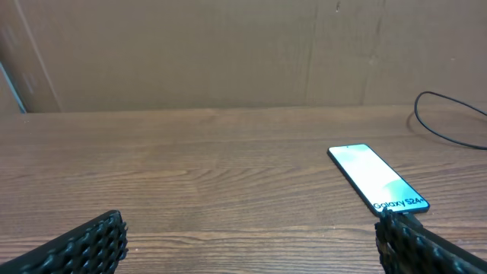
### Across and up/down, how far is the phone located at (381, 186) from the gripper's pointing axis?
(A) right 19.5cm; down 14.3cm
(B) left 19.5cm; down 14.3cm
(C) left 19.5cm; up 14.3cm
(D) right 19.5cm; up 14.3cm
(A) right 19.5cm; down 14.3cm

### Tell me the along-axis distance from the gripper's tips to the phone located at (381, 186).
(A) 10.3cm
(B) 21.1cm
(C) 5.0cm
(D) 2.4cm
(B) 21.1cm

